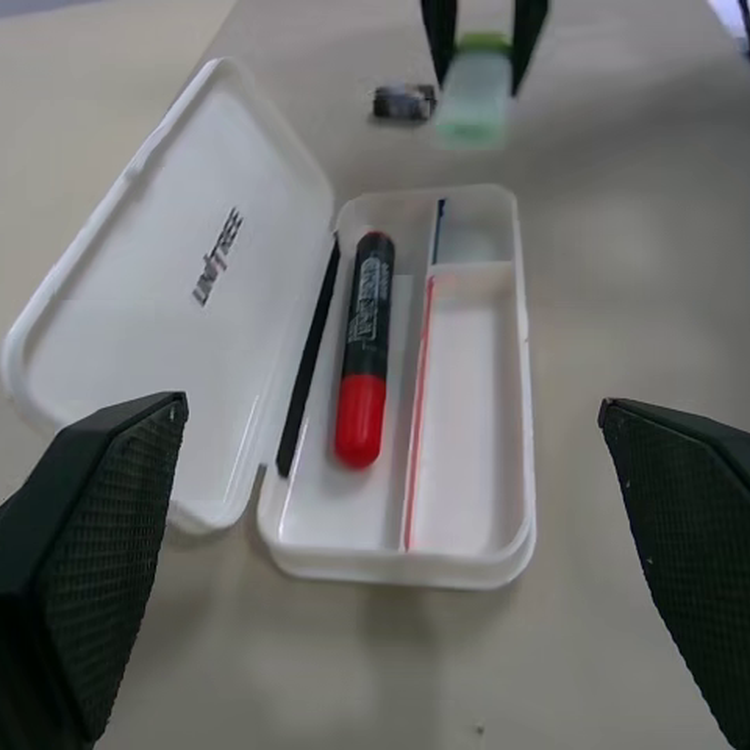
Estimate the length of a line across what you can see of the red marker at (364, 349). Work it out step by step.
Real span ~ 1.6 cm
Edge pixels: (346, 348), (387, 352)
Apparent span = sqrt((387 - 346)**2 + (352 - 348)**2) = 41 px
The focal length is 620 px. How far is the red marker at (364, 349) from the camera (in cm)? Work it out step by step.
Distance = focal length * real span / apparent span = 620 * 1.6 / 41 = 24.2 cm
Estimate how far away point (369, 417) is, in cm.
21.8
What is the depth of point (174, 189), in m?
0.19
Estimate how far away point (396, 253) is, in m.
0.29
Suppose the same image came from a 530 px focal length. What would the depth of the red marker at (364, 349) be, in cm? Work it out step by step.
Distance = focal length * real span / apparent span = 530 * 1.6 / 41 = 20.7 cm
